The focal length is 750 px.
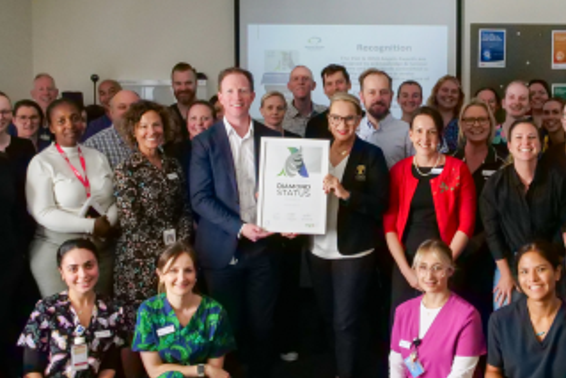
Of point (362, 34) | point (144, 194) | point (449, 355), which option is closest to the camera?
point (449, 355)

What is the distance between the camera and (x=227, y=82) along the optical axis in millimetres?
3557

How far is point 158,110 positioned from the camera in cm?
370

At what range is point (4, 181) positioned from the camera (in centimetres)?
367

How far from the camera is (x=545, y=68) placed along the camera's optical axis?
6527mm

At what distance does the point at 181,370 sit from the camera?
3.21 metres

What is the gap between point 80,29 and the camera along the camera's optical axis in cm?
705

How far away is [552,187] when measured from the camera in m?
3.37

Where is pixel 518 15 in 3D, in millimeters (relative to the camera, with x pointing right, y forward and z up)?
(2100, 6533, 1556)

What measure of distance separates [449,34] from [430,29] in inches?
7.2

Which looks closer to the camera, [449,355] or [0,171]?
[449,355]

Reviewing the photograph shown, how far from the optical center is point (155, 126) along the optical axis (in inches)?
144

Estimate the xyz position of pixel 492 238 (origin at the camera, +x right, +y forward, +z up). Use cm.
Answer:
(98, 344, -23)

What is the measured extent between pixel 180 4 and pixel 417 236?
166 inches

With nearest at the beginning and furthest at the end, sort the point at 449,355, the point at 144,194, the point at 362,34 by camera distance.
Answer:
the point at 449,355 → the point at 144,194 → the point at 362,34

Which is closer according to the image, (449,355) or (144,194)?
(449,355)

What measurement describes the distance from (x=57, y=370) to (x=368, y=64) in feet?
14.3

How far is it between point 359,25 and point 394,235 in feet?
11.9

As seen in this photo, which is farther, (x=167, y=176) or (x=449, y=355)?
(x=167, y=176)

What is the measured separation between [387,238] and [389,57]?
3496 mm

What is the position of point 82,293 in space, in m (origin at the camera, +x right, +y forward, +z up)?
(-0.82, 3.26, -0.44)

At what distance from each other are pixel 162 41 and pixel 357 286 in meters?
4.13

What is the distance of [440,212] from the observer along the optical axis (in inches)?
136
